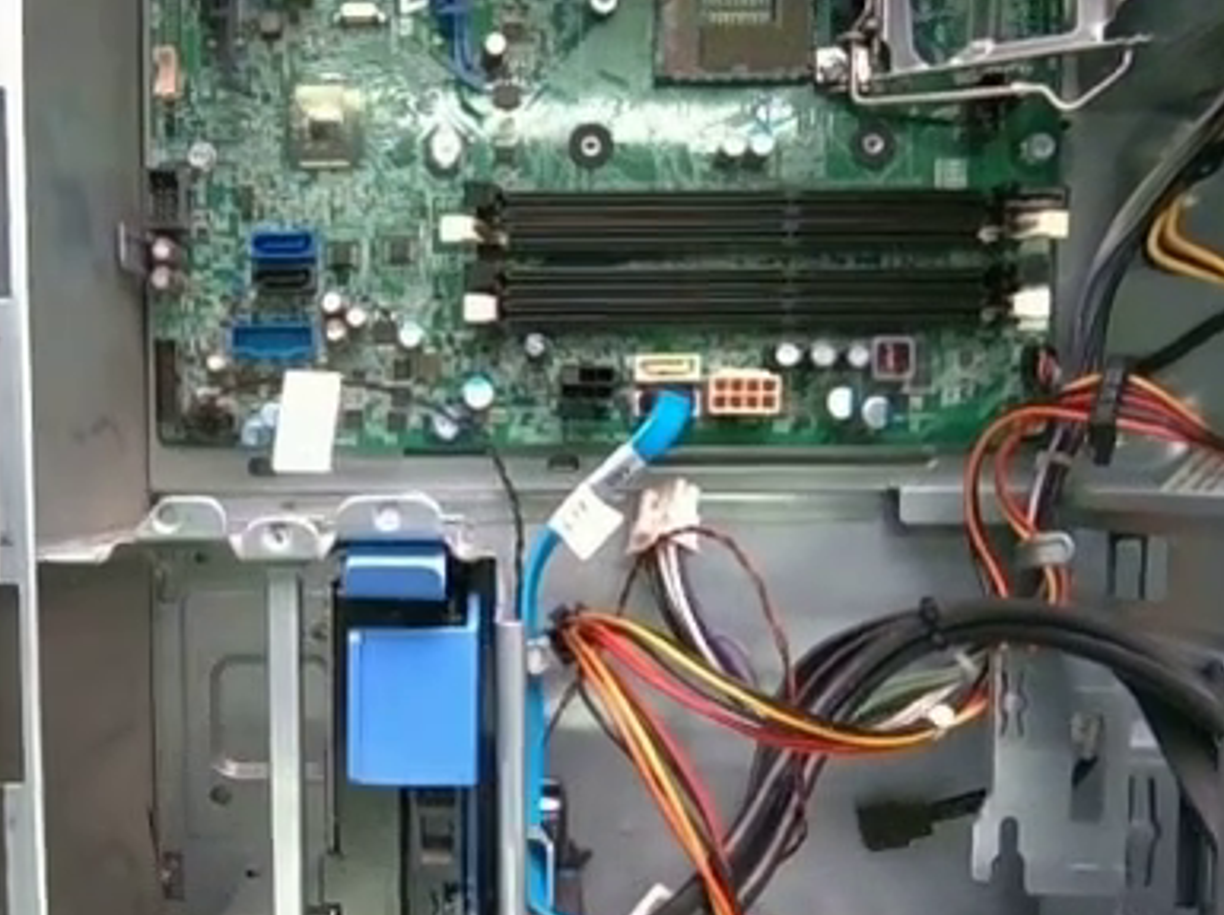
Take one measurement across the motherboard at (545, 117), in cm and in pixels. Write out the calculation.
Real size ≈ 24.3 cm
Opposite edges: (154, 117), (1060, 117)
Size in the image = 1060 - 154 = 906 px
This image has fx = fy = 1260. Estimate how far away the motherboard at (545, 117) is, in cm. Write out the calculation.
Distance from the camera = focal length × real size / size in the image = 1260 × 24.3 / 906 = 33.8 cm
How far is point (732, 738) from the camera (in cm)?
35.6
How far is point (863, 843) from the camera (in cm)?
36.4
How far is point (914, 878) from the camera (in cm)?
36.3
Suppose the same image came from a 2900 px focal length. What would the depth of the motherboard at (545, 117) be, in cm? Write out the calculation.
Distance from the camera = focal length × real size / size in the image = 2900 × 24.3 / 906 = 77.8 cm
